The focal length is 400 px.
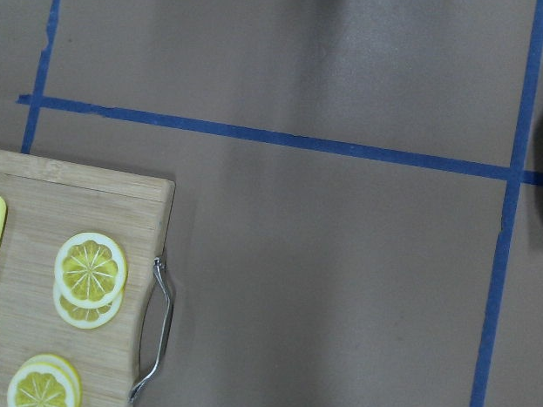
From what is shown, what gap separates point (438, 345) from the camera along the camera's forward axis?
12.04 inches

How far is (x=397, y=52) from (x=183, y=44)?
176 millimetres

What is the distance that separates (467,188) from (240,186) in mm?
177

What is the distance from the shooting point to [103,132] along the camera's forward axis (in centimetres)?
34.5

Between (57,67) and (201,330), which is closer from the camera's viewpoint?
(201,330)

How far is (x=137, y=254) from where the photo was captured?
1.047 ft

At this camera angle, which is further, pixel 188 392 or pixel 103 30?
pixel 103 30

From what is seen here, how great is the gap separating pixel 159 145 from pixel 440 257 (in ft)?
0.80

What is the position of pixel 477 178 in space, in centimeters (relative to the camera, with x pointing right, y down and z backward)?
(15.7, -1.9, -30.7)

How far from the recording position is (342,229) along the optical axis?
1.043 feet

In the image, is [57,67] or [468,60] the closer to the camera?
[468,60]

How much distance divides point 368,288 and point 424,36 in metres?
0.20

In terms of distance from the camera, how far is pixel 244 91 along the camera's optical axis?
0.33 meters

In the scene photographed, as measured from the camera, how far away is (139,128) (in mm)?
341

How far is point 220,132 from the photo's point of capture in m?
0.33

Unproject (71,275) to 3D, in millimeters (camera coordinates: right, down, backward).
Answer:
(-158, 57, -319)

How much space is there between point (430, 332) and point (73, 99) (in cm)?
35.1

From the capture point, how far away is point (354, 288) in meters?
0.32

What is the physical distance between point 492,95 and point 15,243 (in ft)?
1.31

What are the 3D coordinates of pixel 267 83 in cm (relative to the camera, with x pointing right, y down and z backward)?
(-0.4, -9.9, -33.0)

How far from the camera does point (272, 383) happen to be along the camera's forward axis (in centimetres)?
32.0
